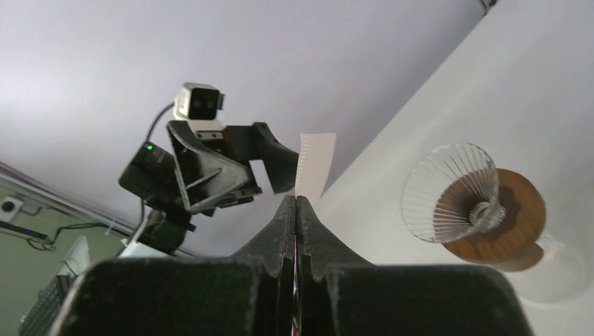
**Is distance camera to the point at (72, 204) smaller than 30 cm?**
no

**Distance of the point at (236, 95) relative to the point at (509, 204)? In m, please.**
They're about 0.595 m apart.

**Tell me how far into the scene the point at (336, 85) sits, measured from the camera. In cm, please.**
It's about 75.2 cm away.

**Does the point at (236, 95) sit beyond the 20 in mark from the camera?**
yes

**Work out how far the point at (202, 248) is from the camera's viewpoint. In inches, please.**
It's about 35.1 in away.

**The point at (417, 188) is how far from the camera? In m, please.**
Roughly 0.309 m.

